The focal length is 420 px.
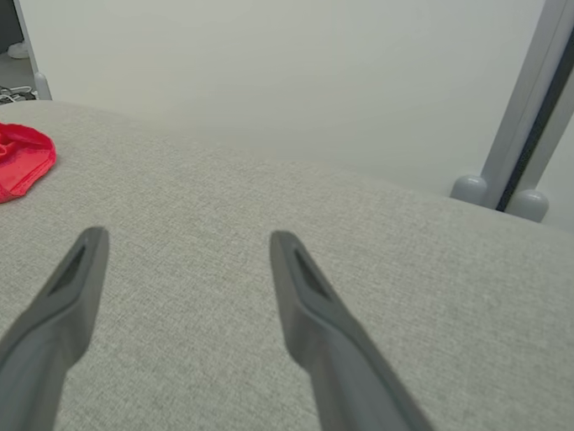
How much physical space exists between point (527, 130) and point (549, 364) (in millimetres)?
420

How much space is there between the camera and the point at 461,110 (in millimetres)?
578

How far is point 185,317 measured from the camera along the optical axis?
22.0 cm

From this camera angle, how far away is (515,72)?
1.753 ft

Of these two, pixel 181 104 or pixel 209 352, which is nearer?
pixel 209 352

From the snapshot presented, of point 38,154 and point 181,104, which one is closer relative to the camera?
point 38,154

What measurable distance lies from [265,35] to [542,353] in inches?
21.87

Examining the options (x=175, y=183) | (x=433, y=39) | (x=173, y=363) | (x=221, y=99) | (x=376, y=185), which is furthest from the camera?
(x=221, y=99)

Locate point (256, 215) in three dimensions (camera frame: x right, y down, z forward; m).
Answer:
(-0.023, 0.000, 0.305)

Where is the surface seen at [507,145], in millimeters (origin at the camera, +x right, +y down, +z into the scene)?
(269, -88, 582)

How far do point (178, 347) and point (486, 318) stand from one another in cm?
16.4

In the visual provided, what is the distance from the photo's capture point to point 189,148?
404 mm

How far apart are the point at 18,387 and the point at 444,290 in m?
0.24

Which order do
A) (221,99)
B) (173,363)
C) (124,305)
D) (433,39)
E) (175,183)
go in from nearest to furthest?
(173,363) < (124,305) < (175,183) < (433,39) < (221,99)

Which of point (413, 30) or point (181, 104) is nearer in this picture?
point (413, 30)

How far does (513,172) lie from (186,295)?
1.712 ft

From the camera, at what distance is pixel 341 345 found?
7.6 cm

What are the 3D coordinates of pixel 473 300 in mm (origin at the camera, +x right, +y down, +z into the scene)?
(101, 48, 255)

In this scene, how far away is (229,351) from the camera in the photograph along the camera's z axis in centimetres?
20.6

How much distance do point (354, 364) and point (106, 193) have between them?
0.952 ft

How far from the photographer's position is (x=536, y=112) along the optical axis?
0.56m

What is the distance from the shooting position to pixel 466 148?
0.60m

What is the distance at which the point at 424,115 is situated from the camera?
60.0 centimetres
